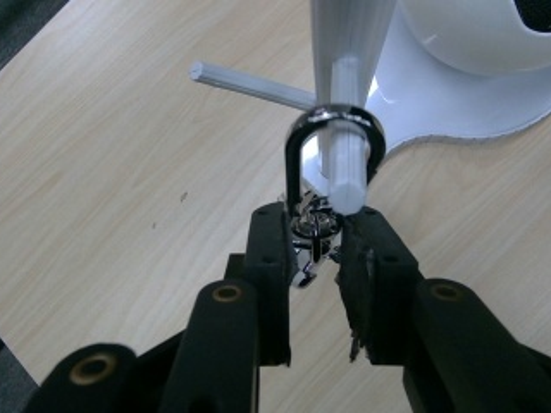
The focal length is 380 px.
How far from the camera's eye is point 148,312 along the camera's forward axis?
0.30 meters

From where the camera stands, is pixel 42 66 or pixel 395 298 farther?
pixel 42 66

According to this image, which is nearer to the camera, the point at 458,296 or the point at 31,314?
the point at 458,296

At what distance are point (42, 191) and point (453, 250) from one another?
0.34 metres

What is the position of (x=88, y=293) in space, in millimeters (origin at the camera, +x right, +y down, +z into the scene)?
(-152, 71, 308)

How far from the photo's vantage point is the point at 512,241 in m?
0.27

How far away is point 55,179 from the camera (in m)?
0.32

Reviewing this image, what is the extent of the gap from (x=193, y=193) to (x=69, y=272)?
4.84 inches

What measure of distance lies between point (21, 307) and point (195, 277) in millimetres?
153

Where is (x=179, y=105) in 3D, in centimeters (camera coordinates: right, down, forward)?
(-8.0, -8.4, 31.5)

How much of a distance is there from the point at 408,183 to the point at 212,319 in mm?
249

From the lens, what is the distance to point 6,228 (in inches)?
12.78

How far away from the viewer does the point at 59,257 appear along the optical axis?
31.4 centimetres

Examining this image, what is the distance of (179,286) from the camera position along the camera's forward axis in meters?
0.30

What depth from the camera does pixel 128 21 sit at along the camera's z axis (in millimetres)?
330

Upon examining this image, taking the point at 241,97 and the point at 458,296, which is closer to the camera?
the point at 458,296

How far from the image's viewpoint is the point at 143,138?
316 millimetres

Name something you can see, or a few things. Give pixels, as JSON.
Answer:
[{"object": "shiny silver keychain", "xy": [315, 226]}]
